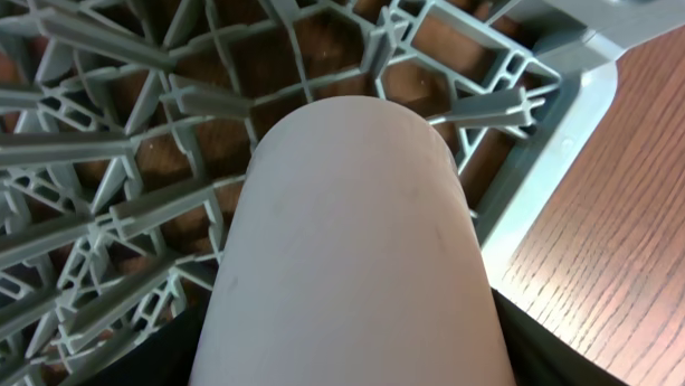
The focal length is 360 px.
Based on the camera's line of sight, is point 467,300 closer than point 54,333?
Yes

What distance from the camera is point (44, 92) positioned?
0.197 metres

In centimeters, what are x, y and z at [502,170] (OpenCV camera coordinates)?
(9.4, -1.3, 21.2)

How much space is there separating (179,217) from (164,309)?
0.057 meters

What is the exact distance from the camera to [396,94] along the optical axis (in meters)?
0.206

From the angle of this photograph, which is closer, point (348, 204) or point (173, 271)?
point (348, 204)

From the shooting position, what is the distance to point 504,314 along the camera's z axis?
0.085 m

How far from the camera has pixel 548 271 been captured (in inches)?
8.96

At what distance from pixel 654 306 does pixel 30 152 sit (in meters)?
0.348

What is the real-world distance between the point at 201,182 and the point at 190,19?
87 millimetres

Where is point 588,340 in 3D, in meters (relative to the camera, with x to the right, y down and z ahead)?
(0.160, 0.096, 0.234)

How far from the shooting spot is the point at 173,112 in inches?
7.60

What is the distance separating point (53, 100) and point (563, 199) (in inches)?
11.85

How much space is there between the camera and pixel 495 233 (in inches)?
7.71

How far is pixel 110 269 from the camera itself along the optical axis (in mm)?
216

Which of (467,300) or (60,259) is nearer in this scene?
(467,300)

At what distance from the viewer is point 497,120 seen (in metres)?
0.143

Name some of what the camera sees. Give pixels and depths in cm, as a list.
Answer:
- pink bowl [357, 267]: 6.4 cm
